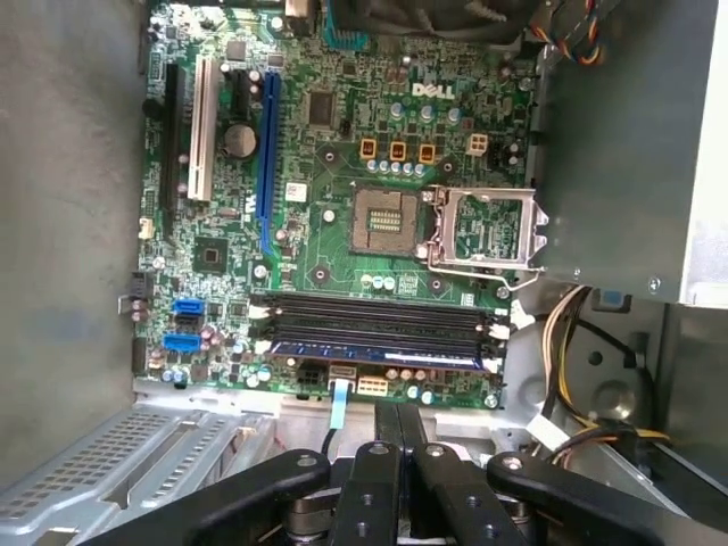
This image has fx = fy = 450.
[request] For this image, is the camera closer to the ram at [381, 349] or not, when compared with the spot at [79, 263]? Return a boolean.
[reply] False
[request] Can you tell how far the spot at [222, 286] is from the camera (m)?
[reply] 0.292 metres
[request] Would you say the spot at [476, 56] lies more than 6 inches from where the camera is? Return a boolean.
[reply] True
